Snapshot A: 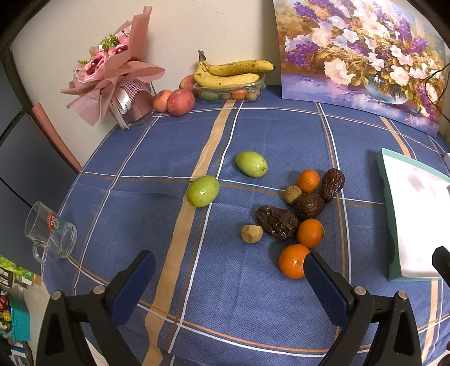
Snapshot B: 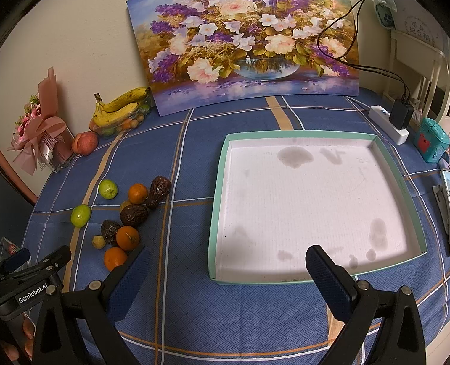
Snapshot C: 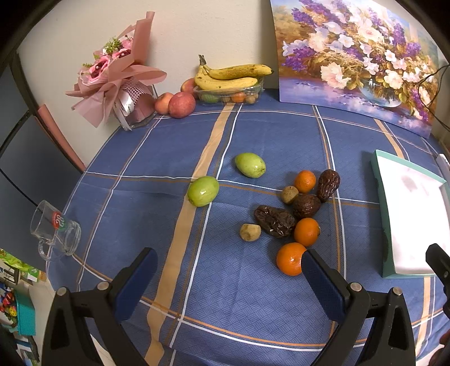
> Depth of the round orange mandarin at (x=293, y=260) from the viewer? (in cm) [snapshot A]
16.4cm.
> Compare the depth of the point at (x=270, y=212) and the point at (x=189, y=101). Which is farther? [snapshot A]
The point at (x=189, y=101).
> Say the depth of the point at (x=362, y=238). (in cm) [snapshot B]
17.7cm.
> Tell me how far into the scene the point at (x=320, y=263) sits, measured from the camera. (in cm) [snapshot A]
8.0cm.
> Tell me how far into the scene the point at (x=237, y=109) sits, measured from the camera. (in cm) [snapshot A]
40.5cm.
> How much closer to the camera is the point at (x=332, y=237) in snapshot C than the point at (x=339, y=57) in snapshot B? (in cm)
12.6cm.
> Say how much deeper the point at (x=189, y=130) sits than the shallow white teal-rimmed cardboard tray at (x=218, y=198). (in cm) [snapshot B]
14.7cm.
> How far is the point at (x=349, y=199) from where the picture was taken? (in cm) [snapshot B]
21.4cm.
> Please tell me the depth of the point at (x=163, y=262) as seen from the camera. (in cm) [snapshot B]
21.4cm.
